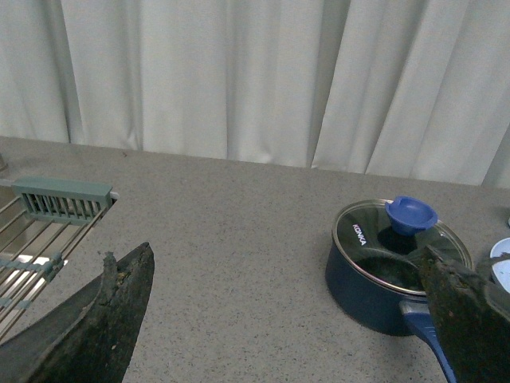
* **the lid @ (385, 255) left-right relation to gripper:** Right.
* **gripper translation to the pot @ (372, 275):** 12.0 cm to the right, then 18.3 cm down, then 18.0 cm forward.
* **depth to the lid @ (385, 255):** 37.0 cm.
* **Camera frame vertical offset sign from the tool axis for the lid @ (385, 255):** Down.
